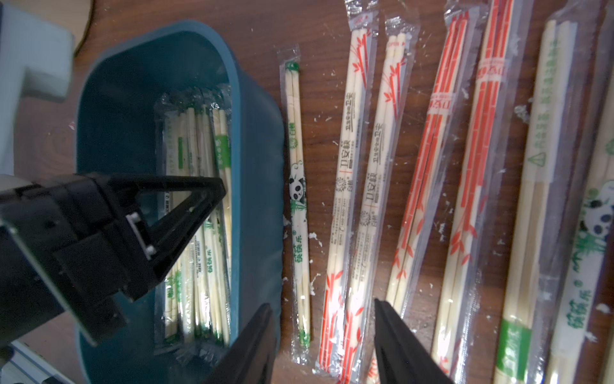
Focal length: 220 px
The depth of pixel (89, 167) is 17.5 cm.
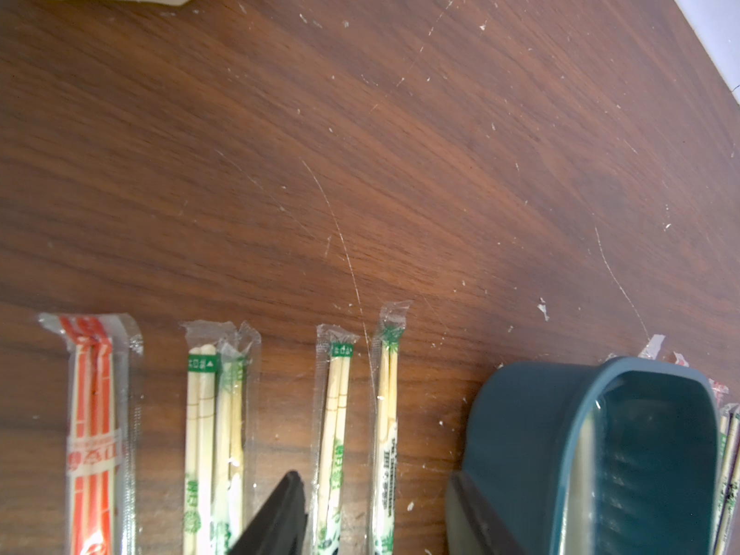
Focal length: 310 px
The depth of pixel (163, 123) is 11.9 cm.
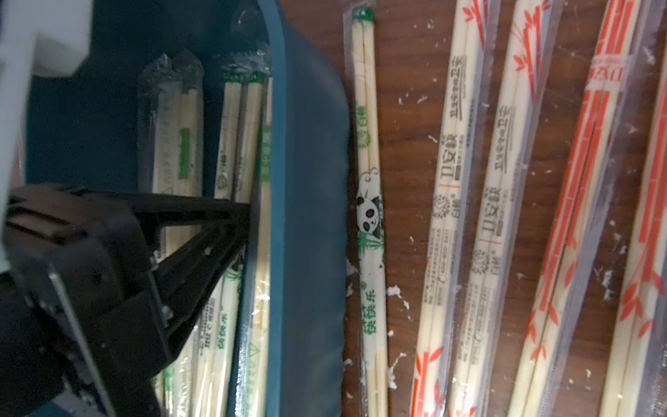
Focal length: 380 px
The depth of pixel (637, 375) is 12.5 cm.
